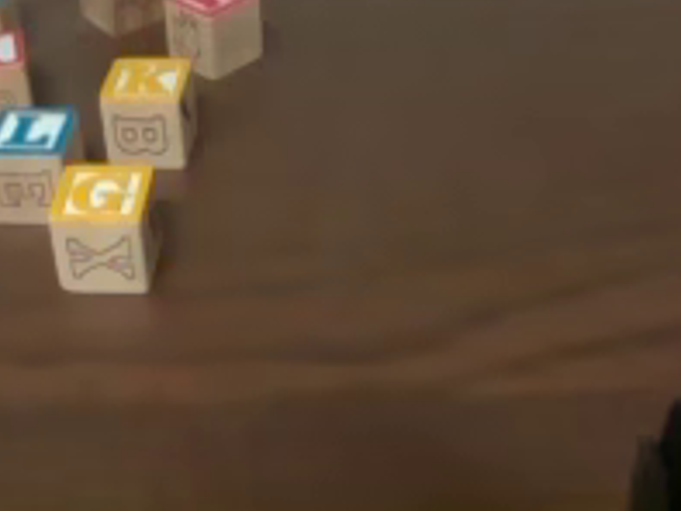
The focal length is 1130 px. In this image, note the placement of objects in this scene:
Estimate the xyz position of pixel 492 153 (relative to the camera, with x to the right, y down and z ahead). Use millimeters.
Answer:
(51, -37, 421)

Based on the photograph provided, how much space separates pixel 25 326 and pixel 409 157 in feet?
0.501

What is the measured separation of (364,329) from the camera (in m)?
0.351

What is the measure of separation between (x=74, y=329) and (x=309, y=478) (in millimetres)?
89

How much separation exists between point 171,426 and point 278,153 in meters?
0.135

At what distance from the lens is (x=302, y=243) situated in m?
0.382

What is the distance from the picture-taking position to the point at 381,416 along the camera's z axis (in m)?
0.326

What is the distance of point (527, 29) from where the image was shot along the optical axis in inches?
19.28

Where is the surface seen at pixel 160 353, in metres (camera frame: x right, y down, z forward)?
(-0.054, 0.030, 0.340)

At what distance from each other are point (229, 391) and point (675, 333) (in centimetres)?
12.7

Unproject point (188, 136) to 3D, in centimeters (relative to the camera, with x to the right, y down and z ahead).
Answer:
(-5.6, -4.4, 41.2)

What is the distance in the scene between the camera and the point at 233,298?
360 mm

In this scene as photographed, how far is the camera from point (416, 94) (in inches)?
17.80

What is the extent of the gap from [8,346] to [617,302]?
18.2cm

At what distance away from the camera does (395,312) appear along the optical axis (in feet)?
1.174

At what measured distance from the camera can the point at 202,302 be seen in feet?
1.175

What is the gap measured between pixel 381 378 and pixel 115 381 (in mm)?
76

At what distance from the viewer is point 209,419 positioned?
322mm
